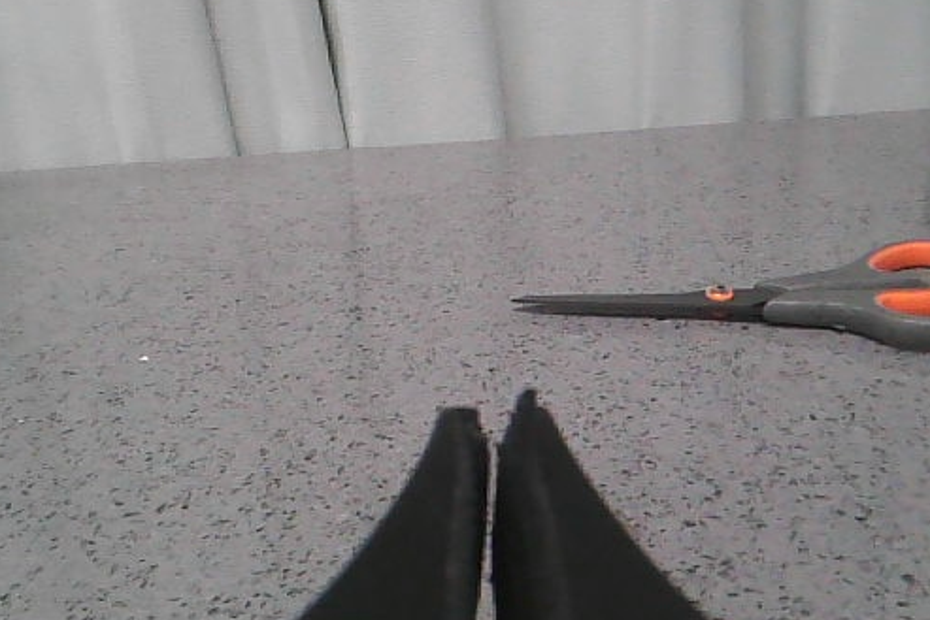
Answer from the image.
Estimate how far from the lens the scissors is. 34.5 cm.
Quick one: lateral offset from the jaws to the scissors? Right 15.8 cm.
